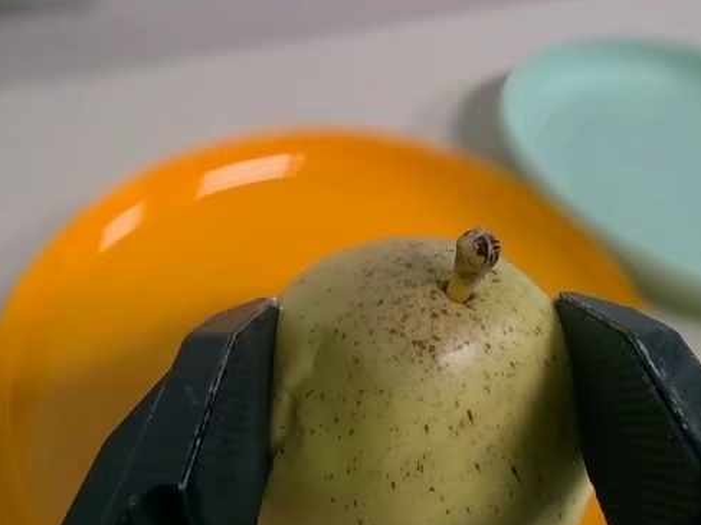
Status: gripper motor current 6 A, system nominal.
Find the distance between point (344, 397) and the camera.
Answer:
I'd say 8 centimetres.
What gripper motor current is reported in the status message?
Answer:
The reported gripper motor current is 6 A.
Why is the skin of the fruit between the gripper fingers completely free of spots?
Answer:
It is not; the skin has brown speckles.
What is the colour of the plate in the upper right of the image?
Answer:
The plate in the upper right is a pale mint green.
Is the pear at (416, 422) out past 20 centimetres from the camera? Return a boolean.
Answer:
false
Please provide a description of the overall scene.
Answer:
A speckled fruit with a short stem is positioned between two dark gripper fingers in the foreground. Behind it are a glossy plate and part of a second plate, both resting on a pale surface. The background is out of focus.
